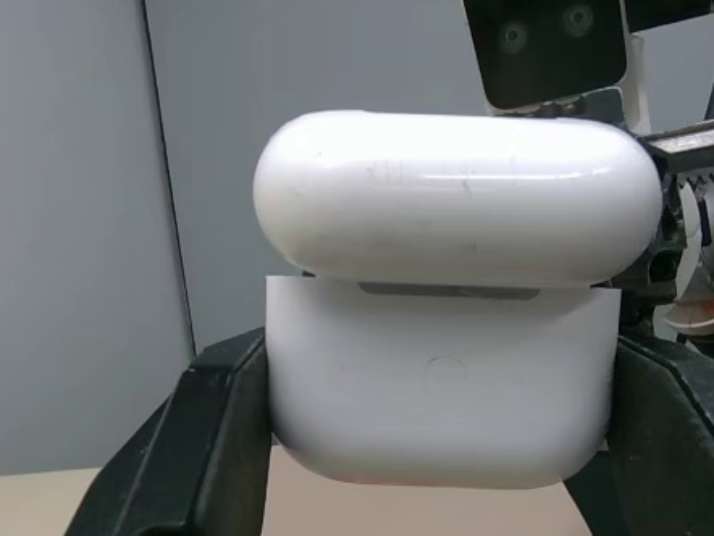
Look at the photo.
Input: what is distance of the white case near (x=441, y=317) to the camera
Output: about 8.7cm
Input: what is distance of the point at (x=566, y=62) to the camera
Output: about 18.4cm
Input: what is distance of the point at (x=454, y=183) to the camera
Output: about 7.4cm
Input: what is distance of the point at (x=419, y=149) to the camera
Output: about 7.5cm
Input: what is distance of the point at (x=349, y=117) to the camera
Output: about 7.8cm
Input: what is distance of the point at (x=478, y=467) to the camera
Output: about 8.6cm
